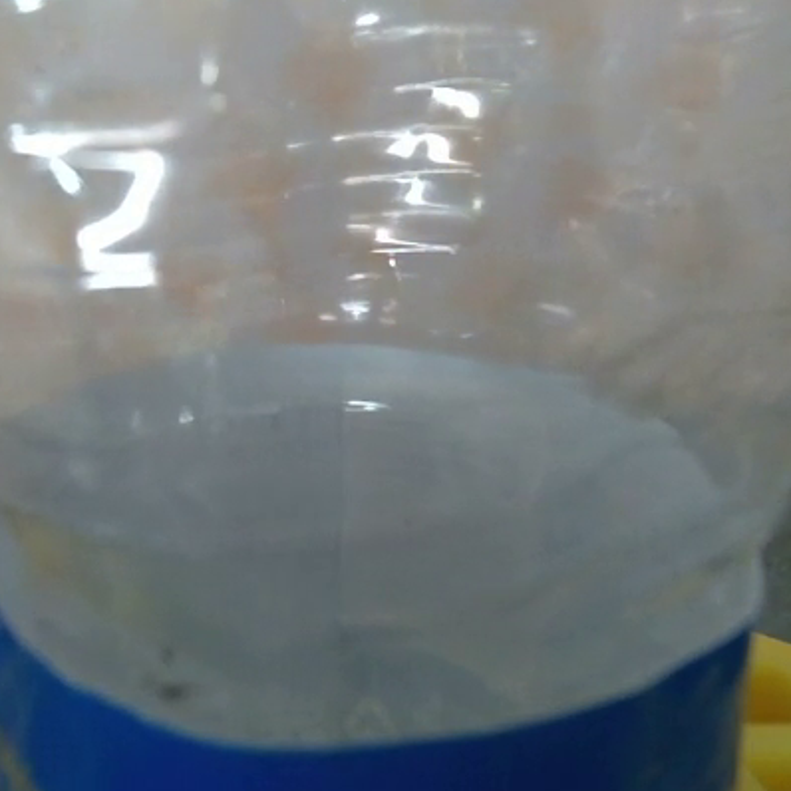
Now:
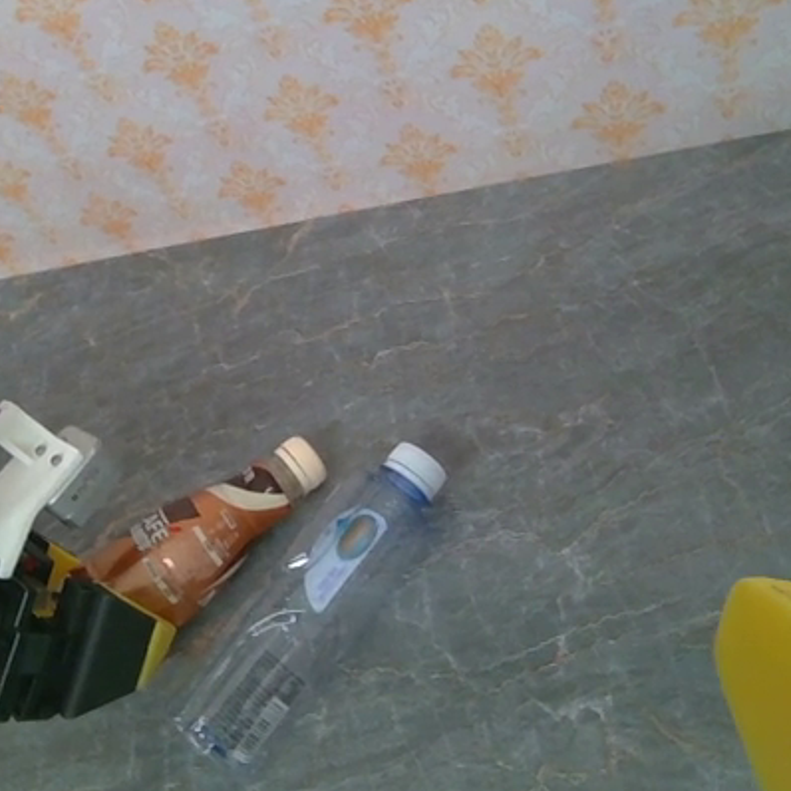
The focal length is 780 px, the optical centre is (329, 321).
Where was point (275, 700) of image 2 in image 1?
out of view
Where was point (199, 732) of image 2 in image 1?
out of view
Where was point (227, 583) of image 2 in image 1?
out of view
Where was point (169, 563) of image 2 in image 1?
out of view
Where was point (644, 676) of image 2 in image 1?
out of view
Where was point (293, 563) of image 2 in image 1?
out of view
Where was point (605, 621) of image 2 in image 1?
out of view
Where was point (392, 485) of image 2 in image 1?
out of view
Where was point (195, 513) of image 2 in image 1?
out of view
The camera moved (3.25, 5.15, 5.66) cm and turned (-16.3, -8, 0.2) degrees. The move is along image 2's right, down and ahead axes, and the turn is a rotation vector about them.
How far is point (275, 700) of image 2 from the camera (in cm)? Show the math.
Match in image 1: out of view, so can't triangulate
Depth by eye ≈ 35.7 cm
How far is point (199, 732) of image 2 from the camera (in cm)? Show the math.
Match in image 1: out of view, so can't triangulate
Depth by eye ≈ 34.9 cm
